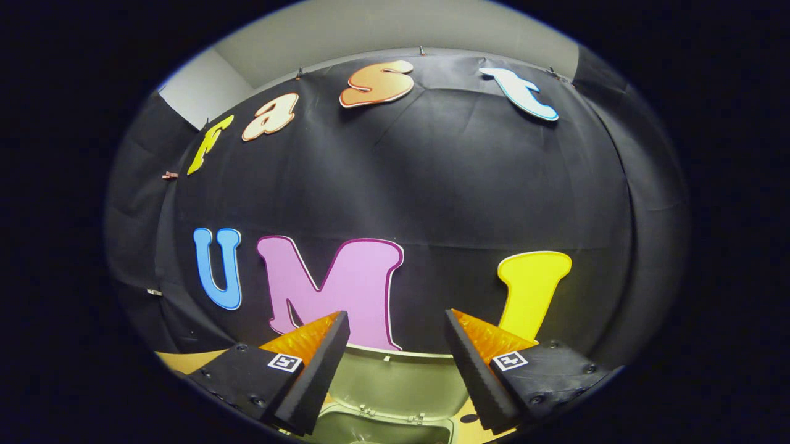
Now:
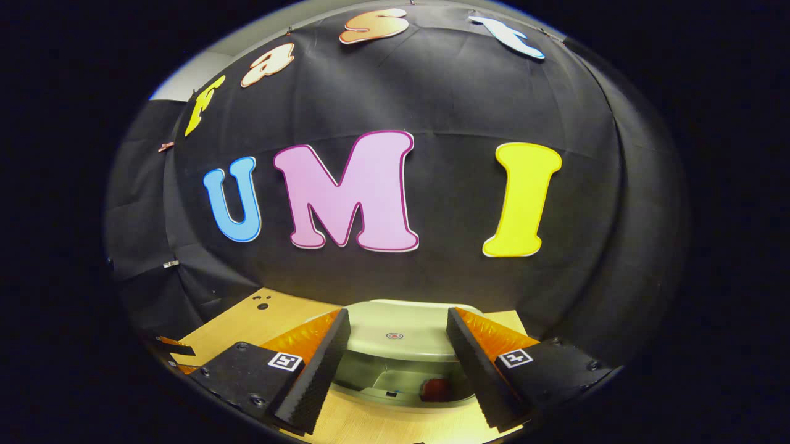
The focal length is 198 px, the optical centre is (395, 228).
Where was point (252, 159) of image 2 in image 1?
[237, 234]
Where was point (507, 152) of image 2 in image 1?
[511, 266]
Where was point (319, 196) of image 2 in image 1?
[298, 295]
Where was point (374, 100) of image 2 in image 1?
[364, 195]
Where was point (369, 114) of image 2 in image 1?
[358, 213]
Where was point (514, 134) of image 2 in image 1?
[521, 241]
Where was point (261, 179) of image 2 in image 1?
[244, 259]
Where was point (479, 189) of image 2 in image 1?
[474, 308]
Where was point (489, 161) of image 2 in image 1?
[489, 278]
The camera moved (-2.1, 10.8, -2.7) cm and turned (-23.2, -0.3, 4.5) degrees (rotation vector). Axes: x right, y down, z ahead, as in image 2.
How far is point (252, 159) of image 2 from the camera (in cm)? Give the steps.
Same point in image 1: (237, 234)
Lens distortion: too large to triangulate
Depth by eye ~ 42.2 cm
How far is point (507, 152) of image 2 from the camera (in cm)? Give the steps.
Same point in image 1: (511, 266)
Lens distortion: too large to triangulate
Depth by eye ~ 32.0 cm
